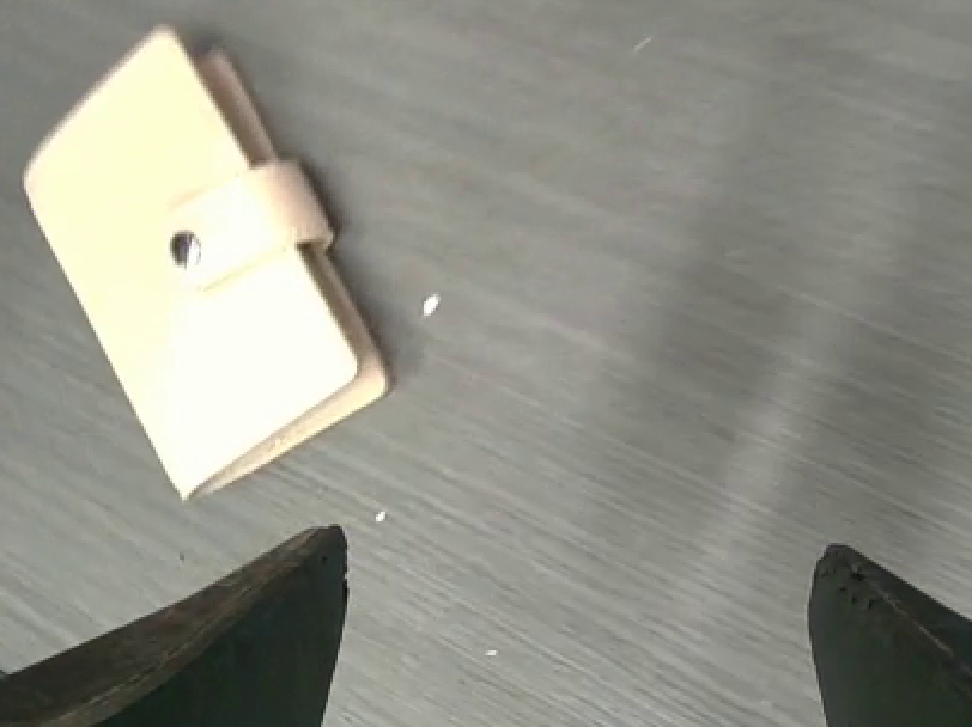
Prompt: The card holder @ 190,240, left or right of the fingertips, and how much? Give it in cm. Digits only. Use signs: + is right.
Response: -10.3

Prompt: Distance the end effector must still advance to draw level with the card holder @ 190,240? Give it in cm. Digits only.
Response: 11.6

